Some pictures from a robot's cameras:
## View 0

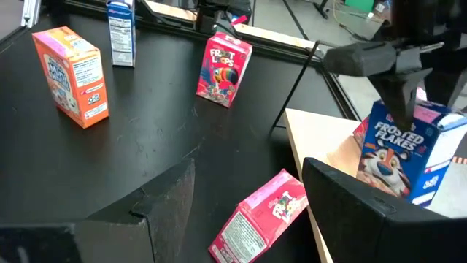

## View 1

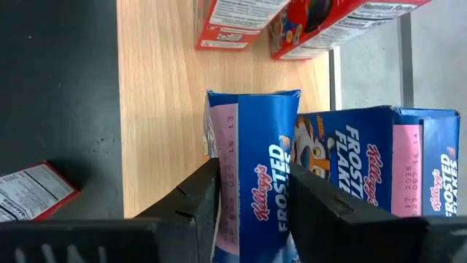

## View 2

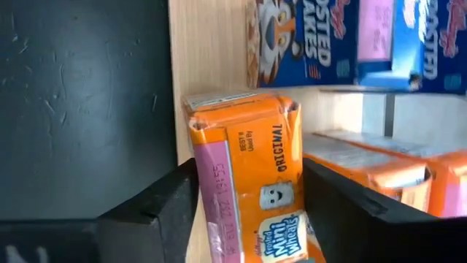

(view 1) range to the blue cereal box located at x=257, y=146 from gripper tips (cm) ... 2.7
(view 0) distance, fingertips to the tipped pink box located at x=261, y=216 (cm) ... 10.7
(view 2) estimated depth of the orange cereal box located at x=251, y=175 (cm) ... 8.9
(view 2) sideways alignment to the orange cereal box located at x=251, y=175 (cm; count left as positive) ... 0.3
